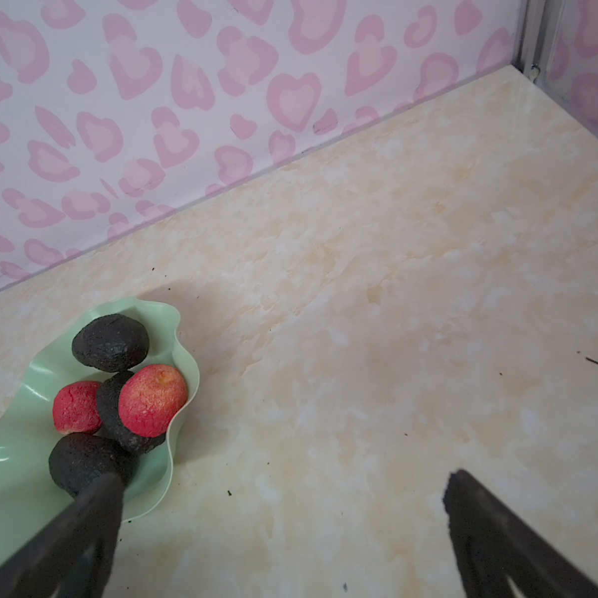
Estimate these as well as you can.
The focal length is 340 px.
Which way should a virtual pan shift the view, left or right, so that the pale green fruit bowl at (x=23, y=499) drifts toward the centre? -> Left
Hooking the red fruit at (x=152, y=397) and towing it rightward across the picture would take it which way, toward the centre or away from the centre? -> Toward the centre
